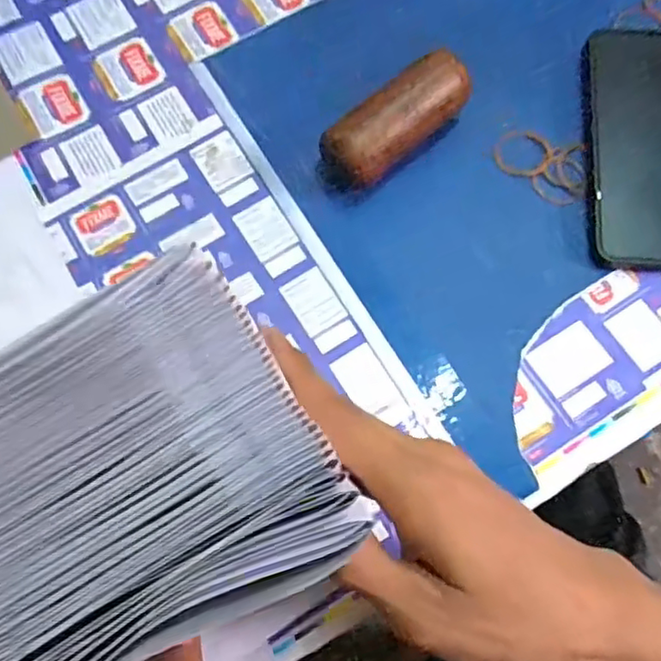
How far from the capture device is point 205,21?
0.453 m

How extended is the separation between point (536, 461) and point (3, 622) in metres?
0.277

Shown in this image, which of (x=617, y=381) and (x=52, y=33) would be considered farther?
(x=52, y=33)

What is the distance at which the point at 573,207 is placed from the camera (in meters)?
0.401

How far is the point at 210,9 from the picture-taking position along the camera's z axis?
1.495ft

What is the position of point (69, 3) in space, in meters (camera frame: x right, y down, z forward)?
(-0.188, -0.235, 0.458)

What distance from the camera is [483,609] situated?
21.1cm

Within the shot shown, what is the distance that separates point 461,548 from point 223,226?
26.2 centimetres

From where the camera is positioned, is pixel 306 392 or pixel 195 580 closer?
pixel 195 580

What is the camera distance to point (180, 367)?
7.00 inches

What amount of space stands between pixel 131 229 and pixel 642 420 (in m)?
0.328

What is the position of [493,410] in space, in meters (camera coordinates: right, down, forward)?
(0.094, 0.046, 0.366)

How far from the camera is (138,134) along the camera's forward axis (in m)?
0.429

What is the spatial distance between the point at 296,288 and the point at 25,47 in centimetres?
26.6

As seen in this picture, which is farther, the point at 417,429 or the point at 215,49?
the point at 215,49

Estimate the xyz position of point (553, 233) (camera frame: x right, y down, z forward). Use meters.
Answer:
(0.139, -0.060, 0.397)

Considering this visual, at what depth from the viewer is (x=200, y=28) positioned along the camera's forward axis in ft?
1.478

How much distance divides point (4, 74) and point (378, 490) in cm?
40.1

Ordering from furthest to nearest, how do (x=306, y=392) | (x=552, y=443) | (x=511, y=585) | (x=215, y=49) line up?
(x=215, y=49) → (x=552, y=443) → (x=306, y=392) → (x=511, y=585)

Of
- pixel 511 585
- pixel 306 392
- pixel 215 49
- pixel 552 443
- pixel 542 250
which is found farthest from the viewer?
pixel 215 49

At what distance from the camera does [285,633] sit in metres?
0.335

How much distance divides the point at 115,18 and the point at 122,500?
0.405m

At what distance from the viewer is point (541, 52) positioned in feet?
1.429
